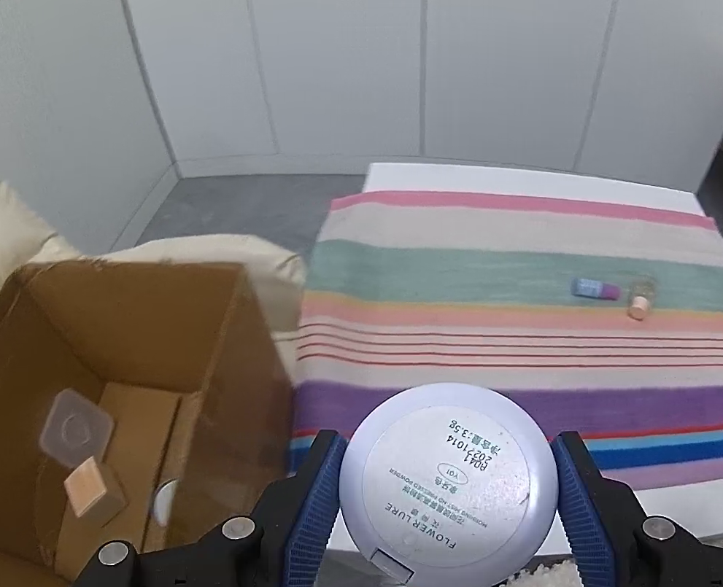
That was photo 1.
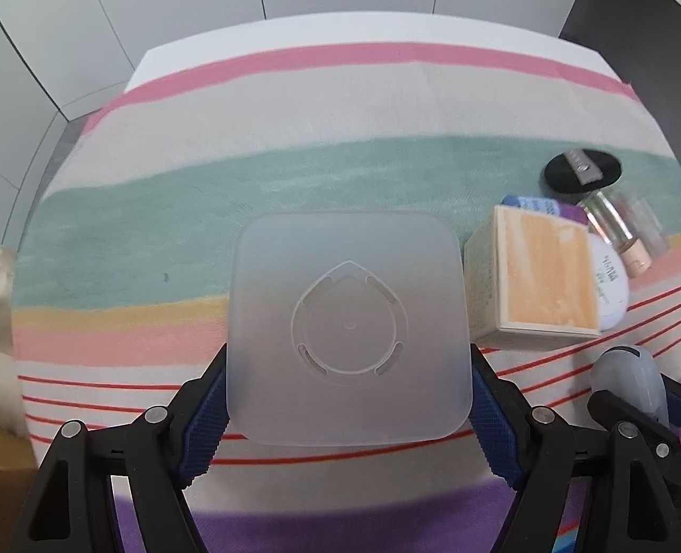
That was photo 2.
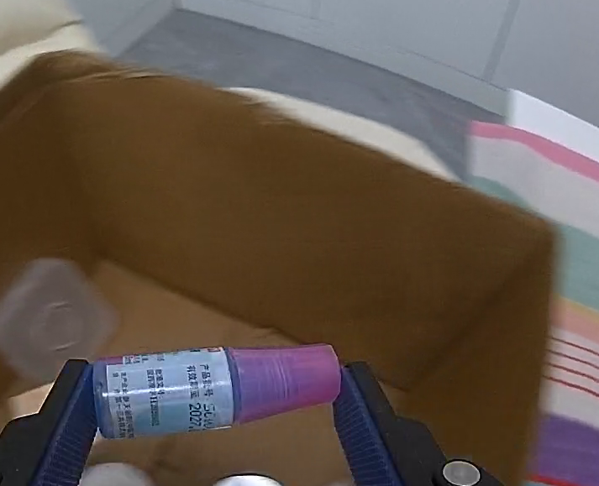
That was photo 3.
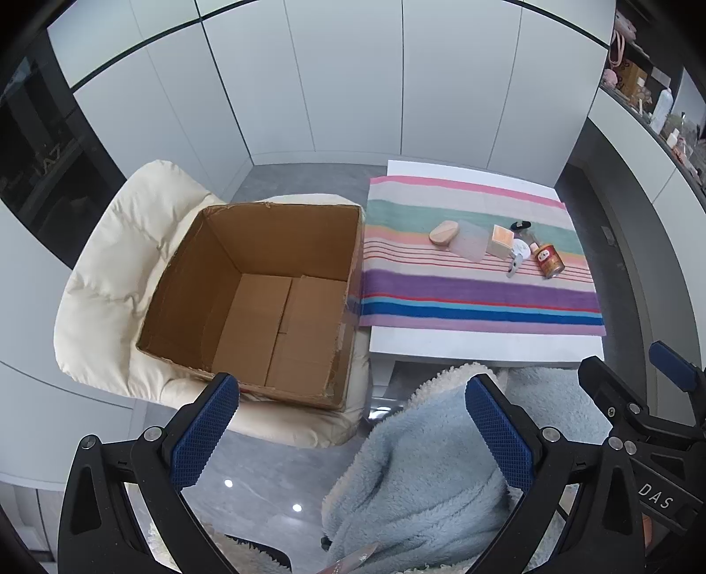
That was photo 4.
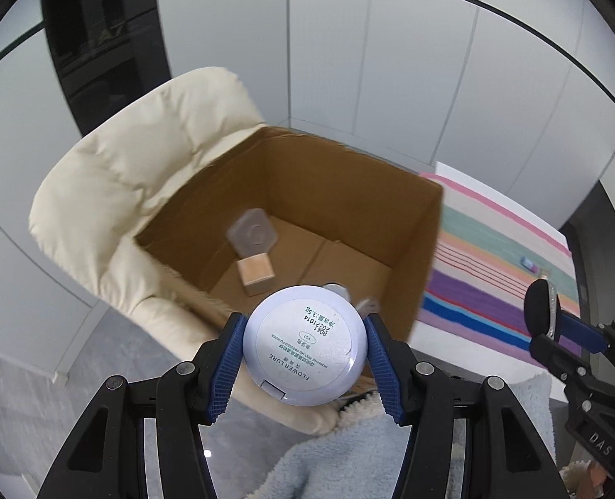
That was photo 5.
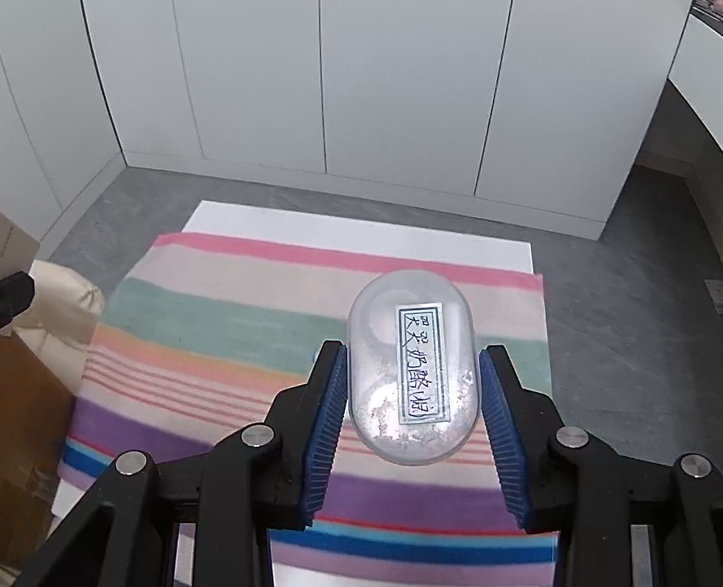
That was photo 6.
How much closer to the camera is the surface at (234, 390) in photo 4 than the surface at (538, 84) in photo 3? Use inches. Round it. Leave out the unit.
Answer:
41
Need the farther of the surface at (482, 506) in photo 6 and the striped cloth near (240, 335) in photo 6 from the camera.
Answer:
striped cloth near (240, 335) in photo 6
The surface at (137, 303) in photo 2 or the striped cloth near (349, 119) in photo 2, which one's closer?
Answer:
surface at (137, 303) in photo 2
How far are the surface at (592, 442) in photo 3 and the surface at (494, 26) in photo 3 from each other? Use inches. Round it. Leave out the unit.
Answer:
40
